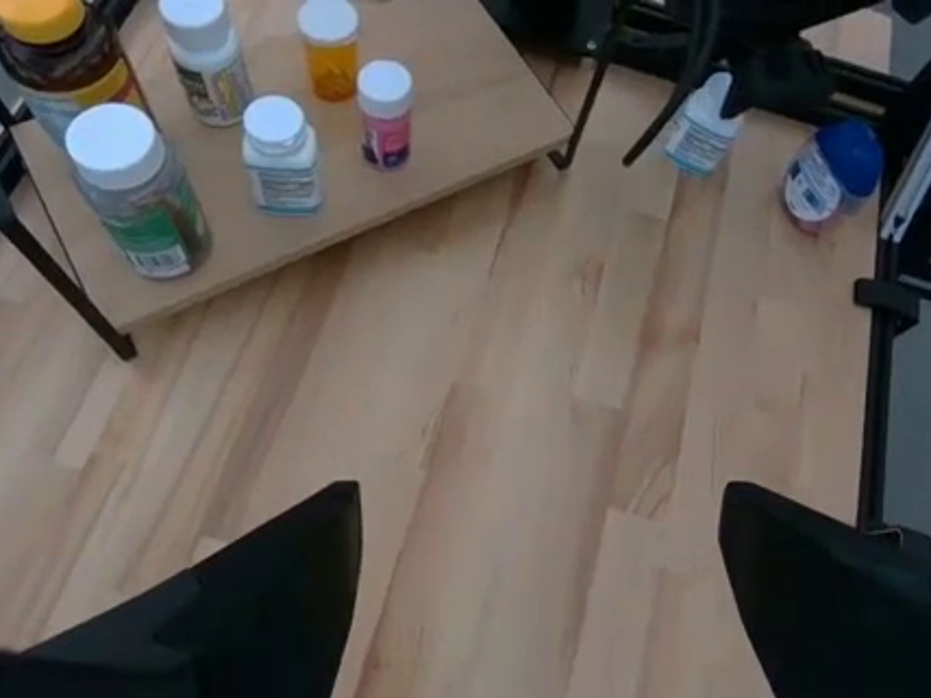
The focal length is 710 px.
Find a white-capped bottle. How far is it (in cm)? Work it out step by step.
Pixel: (277, 144)
Opposite edges: (273, 95), (288, 214)
Span in the image = √((288 − 273)² + (214 − 95)²) = 120 px
Actual span ≈ 8.6 cm
Distance = focal length × actual span / span in the image = 710 × 8.6 / 120 = 50.9 cm
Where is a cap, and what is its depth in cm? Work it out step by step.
Pixel: (114, 142)
Opposite edges: (92, 107), (136, 186)
Span in the image = √((136 − 92)² + (186 − 107)²) = 90 px
Actual span ≈ 5.4 cm
Distance = focal length × actual span / span in the image = 710 × 5.4 / 90 = 42.6 cm
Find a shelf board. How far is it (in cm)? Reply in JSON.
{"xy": [490, 120], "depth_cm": 59.0}
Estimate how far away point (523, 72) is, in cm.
61.3
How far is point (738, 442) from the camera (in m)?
0.57
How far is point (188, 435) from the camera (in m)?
0.51
